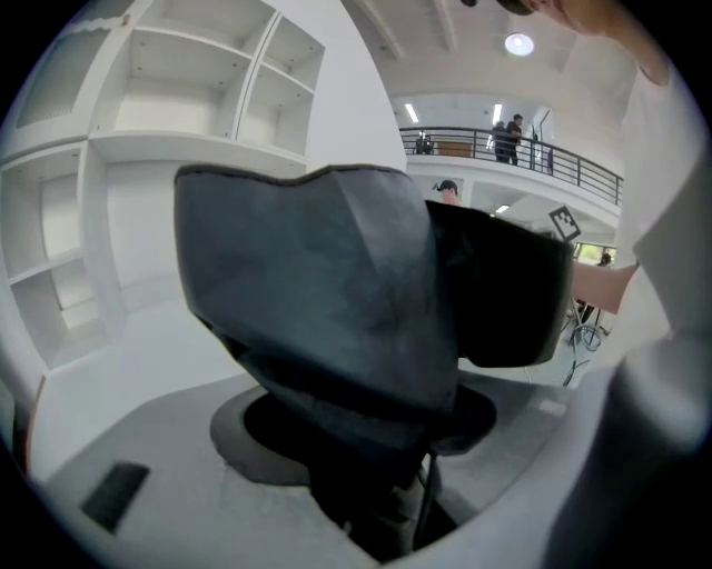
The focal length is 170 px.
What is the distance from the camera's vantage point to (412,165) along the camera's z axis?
3.637m

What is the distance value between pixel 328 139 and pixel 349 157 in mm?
262

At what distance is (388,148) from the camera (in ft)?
5.240

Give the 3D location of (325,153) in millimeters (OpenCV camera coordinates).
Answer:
(-198, -800, 897)

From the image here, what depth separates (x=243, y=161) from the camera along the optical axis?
48.7cm

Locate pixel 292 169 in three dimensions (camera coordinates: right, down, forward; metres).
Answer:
(-0.280, -0.482, 0.619)

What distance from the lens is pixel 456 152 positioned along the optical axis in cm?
320.9

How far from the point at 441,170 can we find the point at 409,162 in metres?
0.799

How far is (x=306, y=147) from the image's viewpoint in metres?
0.538

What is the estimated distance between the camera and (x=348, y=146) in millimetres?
1047

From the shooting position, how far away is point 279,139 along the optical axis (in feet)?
1.952

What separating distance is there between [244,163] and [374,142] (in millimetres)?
1322

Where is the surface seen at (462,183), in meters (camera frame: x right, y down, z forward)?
(2.494, -2.311, 3.275)

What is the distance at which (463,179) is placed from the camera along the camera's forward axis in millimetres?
3227

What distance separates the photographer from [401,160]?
2.023 m
